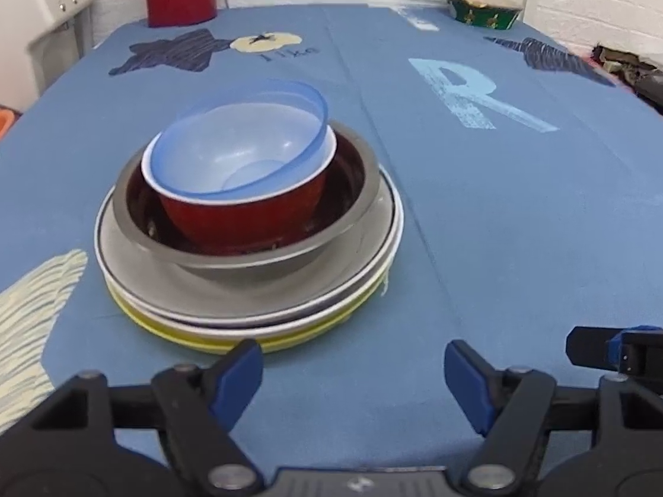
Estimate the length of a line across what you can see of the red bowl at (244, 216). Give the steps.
Real span ≈ 7.6 cm
Edges: (176, 227), (316, 206)
Apparent span = √((316 - 176)² + (227 - 206)²) = 142 px
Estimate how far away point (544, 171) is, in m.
0.380
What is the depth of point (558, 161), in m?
0.396
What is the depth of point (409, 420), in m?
0.200
